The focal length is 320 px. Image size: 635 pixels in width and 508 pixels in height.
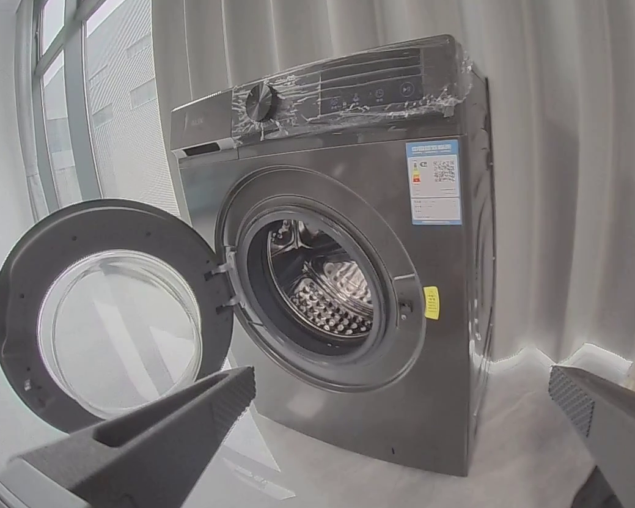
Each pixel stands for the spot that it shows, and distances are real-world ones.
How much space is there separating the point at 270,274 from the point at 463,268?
1.409 ft

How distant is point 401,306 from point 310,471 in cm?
53.8

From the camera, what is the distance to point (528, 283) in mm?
776

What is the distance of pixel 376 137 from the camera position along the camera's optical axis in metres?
0.390

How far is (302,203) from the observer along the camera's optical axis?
1.684ft

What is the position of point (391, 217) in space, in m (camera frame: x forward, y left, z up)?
(0.426, -0.100, 0.049)

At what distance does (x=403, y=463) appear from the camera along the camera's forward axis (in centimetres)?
65.1

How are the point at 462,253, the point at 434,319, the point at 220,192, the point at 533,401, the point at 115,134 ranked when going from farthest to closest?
1. the point at 115,134
2. the point at 533,401
3. the point at 220,192
4. the point at 434,319
5. the point at 462,253

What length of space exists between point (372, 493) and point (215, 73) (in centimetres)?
134.9

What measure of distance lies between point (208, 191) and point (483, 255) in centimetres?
53.6

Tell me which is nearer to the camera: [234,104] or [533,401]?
[234,104]

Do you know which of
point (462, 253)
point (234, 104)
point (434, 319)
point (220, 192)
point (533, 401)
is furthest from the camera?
point (533, 401)

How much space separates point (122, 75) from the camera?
1.779 meters

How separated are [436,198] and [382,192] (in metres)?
0.075

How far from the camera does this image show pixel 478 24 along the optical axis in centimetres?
56.6

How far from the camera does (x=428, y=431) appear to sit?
560 millimetres

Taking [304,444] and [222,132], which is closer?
[222,132]

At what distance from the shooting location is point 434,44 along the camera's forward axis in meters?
0.307

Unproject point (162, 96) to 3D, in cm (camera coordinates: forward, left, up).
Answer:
(121.0, 67.7, 62.2)

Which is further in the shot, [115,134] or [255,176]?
[115,134]

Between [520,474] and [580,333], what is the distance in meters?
0.473

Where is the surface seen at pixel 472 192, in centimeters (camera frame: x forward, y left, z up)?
(36.6, -19.4, 7.7)

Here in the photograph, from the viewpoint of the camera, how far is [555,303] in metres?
0.730
